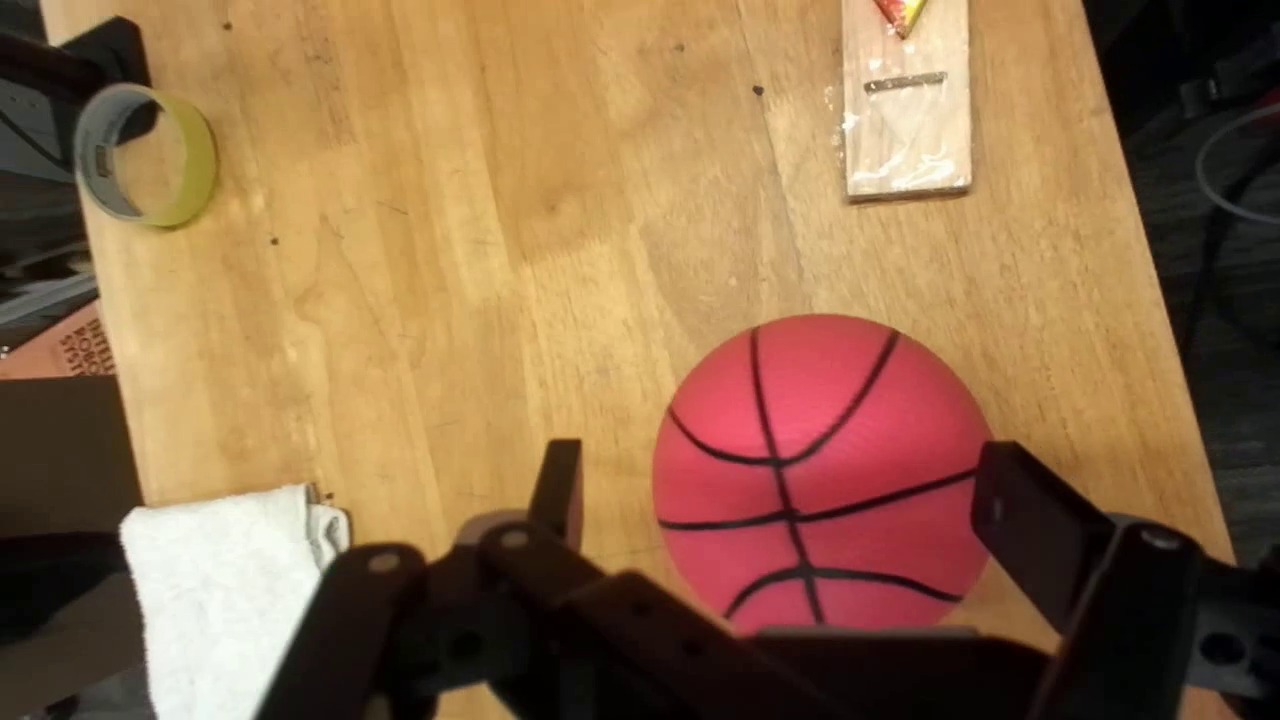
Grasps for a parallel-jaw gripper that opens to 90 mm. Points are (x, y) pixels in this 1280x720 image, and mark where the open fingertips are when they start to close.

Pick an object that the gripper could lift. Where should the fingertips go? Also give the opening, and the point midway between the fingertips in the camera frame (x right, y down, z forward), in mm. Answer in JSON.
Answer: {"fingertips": [[147, 230], [173, 90]], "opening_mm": 90, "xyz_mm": [-307, -130, 466]}

